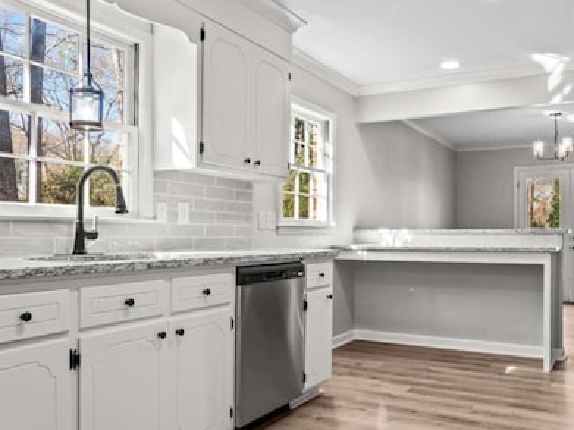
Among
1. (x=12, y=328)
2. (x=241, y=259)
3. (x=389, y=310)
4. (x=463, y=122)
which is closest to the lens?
(x=12, y=328)

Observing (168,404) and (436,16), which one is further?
(436,16)

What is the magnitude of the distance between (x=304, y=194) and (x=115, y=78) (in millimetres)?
2069

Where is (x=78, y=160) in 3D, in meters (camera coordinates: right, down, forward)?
(-1.00, -0.26, 2.81)

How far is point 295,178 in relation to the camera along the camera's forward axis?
4697 mm

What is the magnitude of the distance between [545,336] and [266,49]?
281 cm

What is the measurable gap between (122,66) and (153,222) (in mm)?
835

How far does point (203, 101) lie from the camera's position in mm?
3018

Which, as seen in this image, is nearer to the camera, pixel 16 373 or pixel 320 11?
pixel 16 373

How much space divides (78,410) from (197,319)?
65cm

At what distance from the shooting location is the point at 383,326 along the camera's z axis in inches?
208

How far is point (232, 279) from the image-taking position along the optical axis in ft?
8.72

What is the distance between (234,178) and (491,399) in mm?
2096

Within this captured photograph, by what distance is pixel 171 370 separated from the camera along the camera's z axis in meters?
2.28

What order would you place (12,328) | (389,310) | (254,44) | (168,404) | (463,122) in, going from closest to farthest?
(12,328), (168,404), (254,44), (389,310), (463,122)

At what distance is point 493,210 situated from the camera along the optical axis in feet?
28.4

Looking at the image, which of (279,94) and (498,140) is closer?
(279,94)

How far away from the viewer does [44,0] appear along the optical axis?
8.39 ft

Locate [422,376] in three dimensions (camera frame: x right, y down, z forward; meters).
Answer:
(0.96, 1.15, 3.96)

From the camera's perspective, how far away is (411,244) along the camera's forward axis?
17.3 ft

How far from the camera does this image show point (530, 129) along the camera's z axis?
7.39 meters

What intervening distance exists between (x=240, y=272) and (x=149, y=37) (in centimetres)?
139

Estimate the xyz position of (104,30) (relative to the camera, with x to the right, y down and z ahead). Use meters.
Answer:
(-0.90, -0.91, 2.92)
